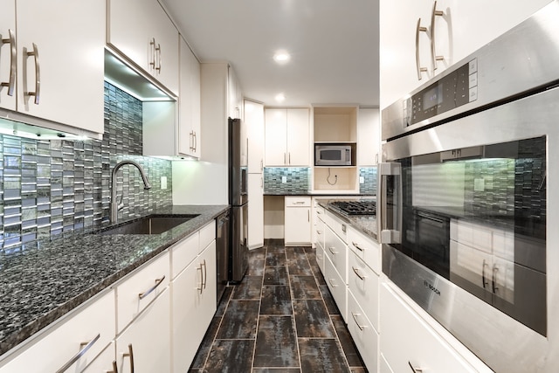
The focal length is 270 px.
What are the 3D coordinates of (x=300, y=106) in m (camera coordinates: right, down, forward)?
(0.38, -1.44, 4.88)

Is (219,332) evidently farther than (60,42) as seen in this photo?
Yes

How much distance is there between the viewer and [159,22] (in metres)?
1.87

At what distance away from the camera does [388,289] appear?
1199mm

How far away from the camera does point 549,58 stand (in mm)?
458

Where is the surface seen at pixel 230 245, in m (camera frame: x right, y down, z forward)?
(-0.54, 0.65, 2.99)

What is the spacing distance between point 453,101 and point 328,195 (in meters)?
3.91

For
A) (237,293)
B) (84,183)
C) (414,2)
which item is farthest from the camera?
(237,293)

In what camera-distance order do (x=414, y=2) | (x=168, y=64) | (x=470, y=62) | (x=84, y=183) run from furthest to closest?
(x=168, y=64), (x=84, y=183), (x=414, y=2), (x=470, y=62)

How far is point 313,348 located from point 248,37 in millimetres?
2626

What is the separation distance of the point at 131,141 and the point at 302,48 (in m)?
1.84

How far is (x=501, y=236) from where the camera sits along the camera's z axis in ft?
1.88

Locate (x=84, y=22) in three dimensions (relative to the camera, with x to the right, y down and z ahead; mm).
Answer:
(-804, -676, 1123)

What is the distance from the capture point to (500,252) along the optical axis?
58cm

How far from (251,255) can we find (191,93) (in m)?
2.56

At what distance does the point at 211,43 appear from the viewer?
8.55 feet

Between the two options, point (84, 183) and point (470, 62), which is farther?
point (84, 183)

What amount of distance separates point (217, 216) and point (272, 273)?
1.48 metres

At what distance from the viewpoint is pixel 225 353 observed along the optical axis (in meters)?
1.83

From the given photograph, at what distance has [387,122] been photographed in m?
1.13

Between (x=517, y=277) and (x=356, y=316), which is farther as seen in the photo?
(x=356, y=316)

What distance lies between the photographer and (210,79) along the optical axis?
9.77ft

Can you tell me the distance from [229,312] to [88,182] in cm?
154
